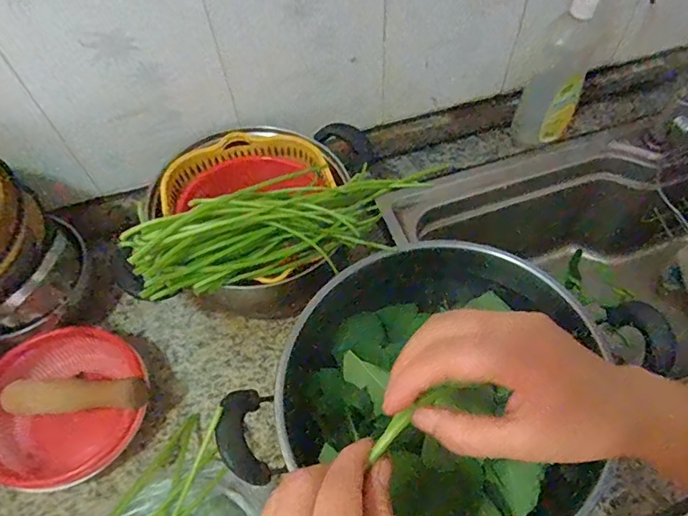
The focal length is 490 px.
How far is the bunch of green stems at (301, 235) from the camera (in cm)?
51.9
